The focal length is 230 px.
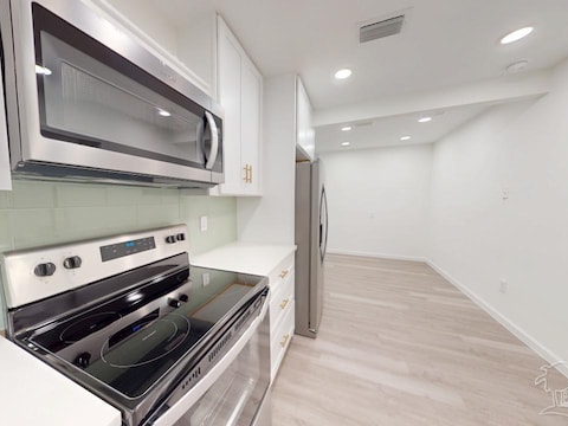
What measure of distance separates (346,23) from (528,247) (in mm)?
2551

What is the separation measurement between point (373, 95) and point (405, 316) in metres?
2.43

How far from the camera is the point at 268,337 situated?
118 cm

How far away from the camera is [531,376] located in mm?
1916

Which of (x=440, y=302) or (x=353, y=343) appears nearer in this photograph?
(x=353, y=343)

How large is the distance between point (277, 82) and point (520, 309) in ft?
10.2

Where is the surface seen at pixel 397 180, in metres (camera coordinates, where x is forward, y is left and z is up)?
(5.07, -2.26, 0.67)

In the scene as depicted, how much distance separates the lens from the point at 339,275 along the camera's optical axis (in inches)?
158

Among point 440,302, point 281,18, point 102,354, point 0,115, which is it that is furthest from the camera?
point 440,302

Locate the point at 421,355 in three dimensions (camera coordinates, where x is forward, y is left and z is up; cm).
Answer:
(209, -113, -120)

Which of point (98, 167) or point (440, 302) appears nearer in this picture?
point (98, 167)

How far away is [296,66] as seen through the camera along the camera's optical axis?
1.98 metres

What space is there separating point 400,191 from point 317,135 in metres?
2.30

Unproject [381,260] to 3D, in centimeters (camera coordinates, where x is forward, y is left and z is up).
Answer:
(495, -191, -97)

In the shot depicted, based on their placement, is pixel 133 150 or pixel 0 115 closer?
pixel 0 115

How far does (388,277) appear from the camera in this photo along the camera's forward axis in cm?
398

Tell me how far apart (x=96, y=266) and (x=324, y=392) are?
1.63m

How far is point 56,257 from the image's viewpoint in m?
0.74

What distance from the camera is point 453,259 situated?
383cm

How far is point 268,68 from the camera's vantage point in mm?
1956

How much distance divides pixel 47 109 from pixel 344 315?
286 cm

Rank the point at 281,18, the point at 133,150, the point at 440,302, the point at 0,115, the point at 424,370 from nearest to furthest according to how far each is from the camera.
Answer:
the point at 0,115 → the point at 133,150 → the point at 281,18 → the point at 424,370 → the point at 440,302

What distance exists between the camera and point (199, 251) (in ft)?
5.48
